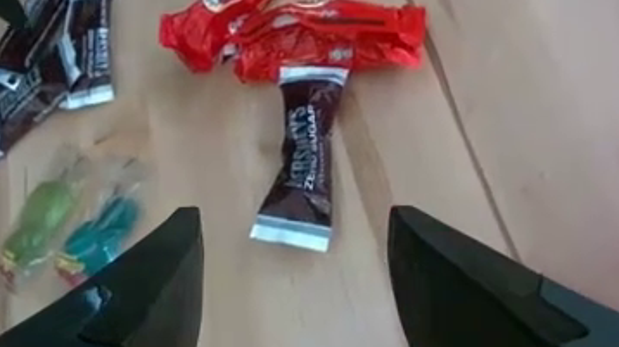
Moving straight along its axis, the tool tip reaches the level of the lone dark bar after 111 millimeters.
